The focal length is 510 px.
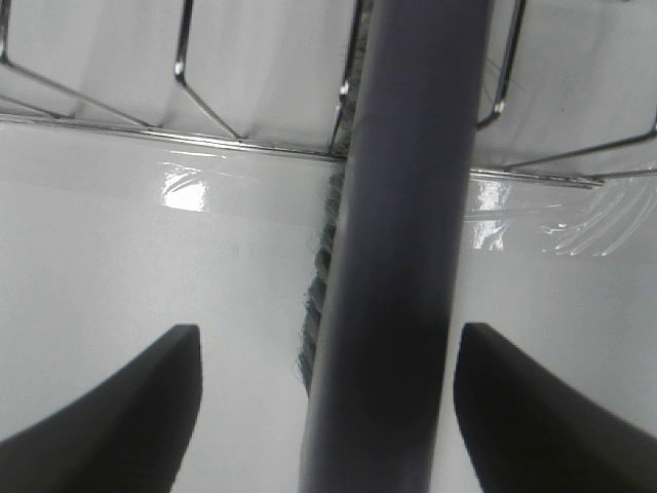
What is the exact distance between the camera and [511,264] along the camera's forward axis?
0.742 feet

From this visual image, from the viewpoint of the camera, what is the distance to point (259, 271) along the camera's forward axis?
226 millimetres

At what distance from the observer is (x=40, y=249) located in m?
0.224

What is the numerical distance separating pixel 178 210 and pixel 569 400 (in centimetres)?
17.6

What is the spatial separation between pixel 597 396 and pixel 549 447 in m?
0.182

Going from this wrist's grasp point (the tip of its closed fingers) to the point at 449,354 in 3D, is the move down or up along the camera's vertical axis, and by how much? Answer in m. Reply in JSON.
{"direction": "down", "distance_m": 0.025}

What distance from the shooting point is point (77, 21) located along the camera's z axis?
0.215m

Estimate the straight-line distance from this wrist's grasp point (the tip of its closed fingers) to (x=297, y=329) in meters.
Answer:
0.110

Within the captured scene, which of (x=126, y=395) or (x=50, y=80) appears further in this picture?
(x=50, y=80)

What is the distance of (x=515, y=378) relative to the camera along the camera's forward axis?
0.301 ft

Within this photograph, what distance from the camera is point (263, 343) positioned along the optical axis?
0.229 m

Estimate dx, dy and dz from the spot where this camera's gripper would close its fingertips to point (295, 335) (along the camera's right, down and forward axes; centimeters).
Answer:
(-1.5, 1.6, 10.8)

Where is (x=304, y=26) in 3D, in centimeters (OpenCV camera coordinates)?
(-1.0, -8.4, 21.5)

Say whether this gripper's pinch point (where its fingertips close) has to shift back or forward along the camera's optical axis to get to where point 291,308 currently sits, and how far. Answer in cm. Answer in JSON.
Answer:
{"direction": "forward", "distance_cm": 10.7}

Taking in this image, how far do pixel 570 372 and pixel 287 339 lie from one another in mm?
127

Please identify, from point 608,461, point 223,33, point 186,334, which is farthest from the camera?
point 223,33

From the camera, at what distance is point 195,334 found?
0.114m

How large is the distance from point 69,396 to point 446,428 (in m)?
0.169

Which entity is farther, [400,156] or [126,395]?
[400,156]

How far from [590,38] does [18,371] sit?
0.934 feet

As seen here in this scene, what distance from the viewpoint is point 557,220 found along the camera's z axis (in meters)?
0.224

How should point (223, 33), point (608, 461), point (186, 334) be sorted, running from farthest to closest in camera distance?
point (223, 33) → point (186, 334) → point (608, 461)

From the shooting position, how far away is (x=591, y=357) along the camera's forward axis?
0.230 metres

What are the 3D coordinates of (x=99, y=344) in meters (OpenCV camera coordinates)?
(-0.101, 0.051, 0.228)

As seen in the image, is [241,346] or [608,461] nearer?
[608,461]

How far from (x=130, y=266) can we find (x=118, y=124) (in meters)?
0.061

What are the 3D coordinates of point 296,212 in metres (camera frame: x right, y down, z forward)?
(-0.014, -0.007, 0.223)
